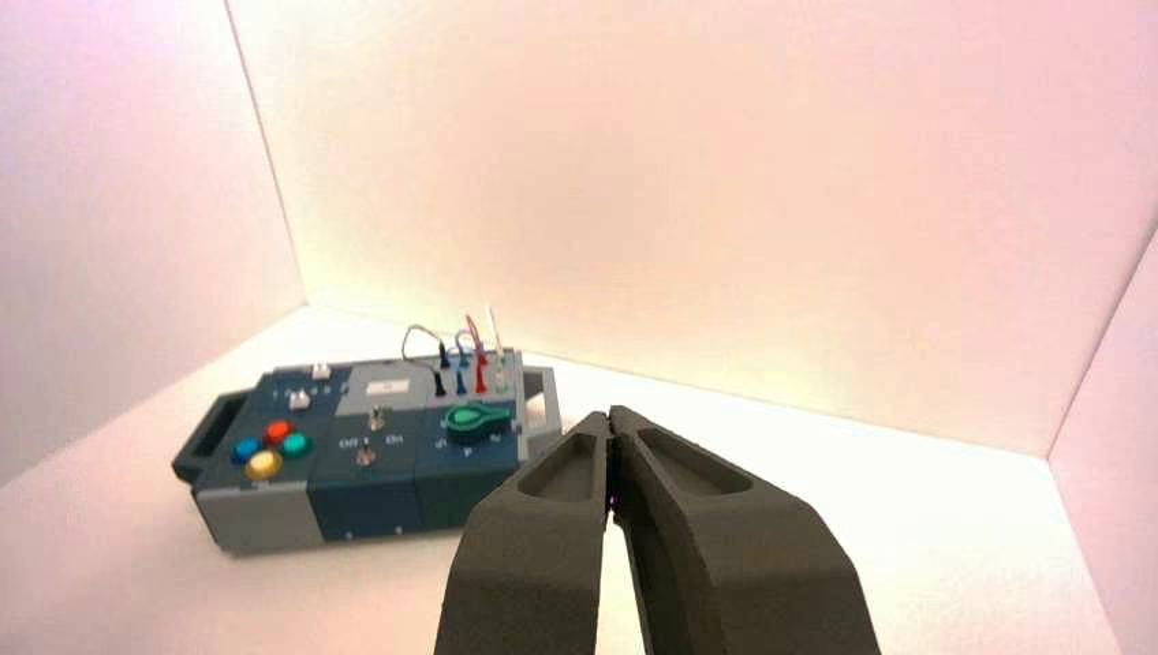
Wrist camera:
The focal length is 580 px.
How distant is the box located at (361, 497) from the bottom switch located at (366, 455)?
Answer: about 4.4 cm
